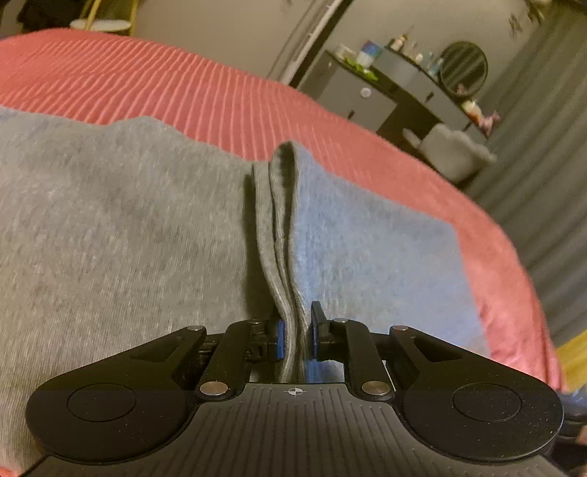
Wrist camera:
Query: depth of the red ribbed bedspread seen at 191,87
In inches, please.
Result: 11.3in
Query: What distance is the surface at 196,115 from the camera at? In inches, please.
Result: 10.1in
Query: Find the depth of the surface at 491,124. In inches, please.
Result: 58.8in
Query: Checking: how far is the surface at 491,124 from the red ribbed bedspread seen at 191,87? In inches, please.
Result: 83.0in
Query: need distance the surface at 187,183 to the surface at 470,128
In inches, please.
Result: 76.4in
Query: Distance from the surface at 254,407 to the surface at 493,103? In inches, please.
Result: 93.3in
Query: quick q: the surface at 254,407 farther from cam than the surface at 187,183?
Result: Nope
